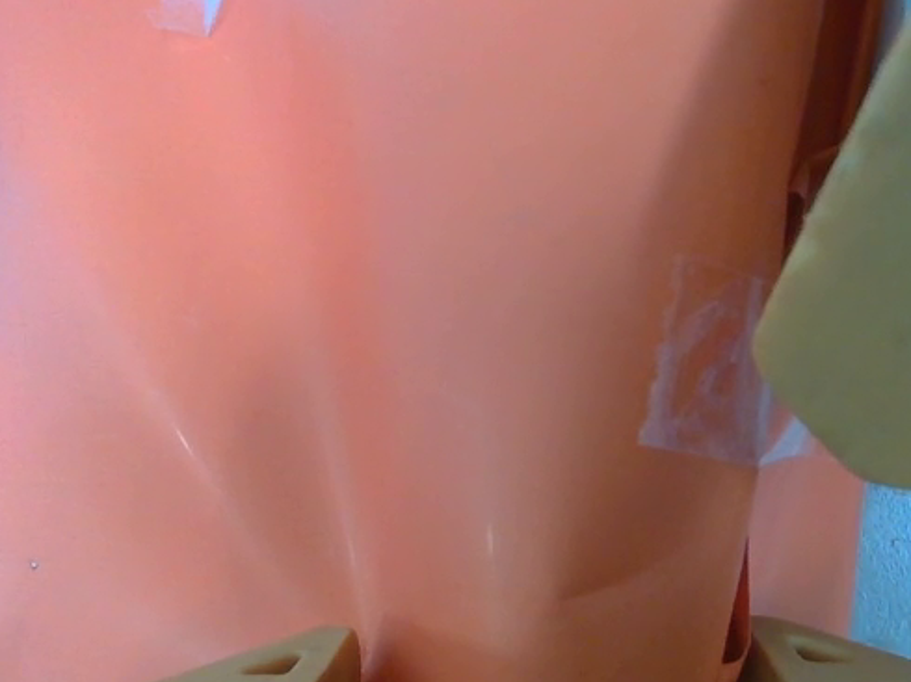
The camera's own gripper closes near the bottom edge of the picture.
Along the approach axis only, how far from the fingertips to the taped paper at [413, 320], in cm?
Looks like 1.6 centimetres.
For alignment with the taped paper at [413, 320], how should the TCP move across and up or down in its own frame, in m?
In the gripper frame, pointing the fingers straight at the taped paper at [413, 320] calls for a shift of 0.016 metres to the left and 0.040 metres up.
